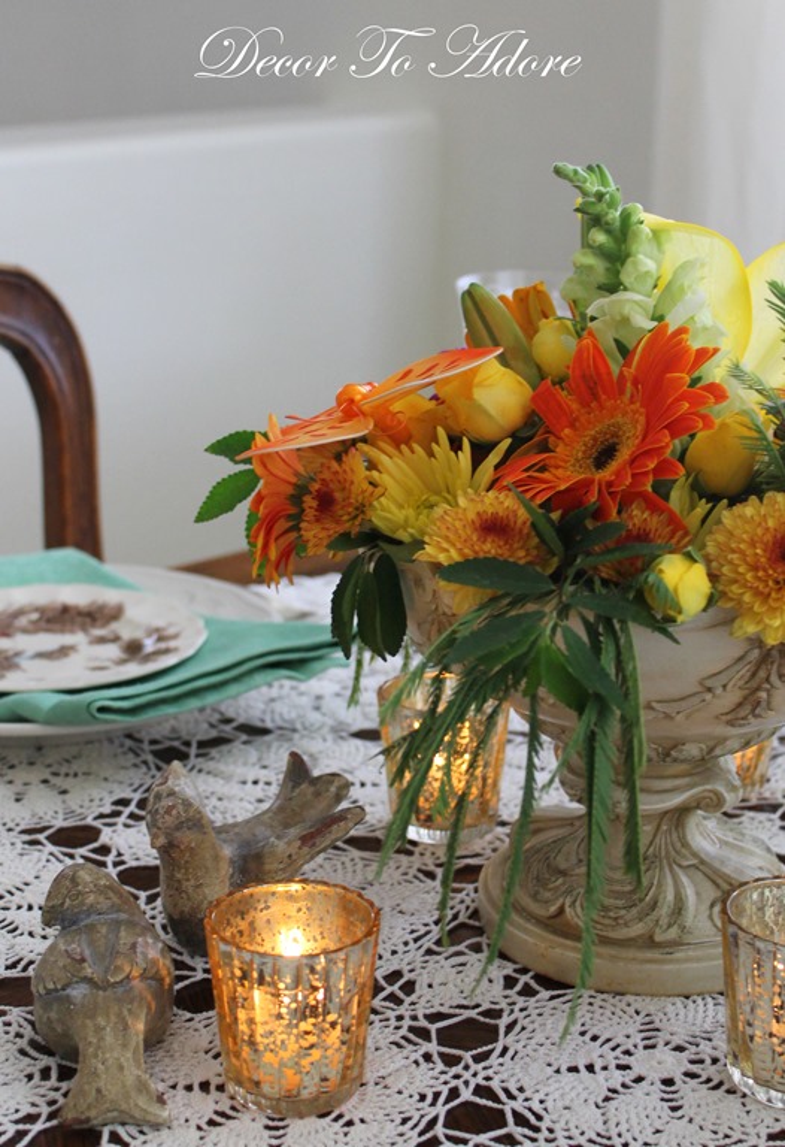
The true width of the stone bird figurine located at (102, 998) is 5 centimetres.
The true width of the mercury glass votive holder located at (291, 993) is 6 centimetres.
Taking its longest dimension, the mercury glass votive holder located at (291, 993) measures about 8 centimetres.
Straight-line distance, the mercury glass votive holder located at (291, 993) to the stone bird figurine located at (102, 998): 7 centimetres.
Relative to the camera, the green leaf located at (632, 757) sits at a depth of 79 centimetres.
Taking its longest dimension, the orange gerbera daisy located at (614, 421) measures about 9 centimetres.
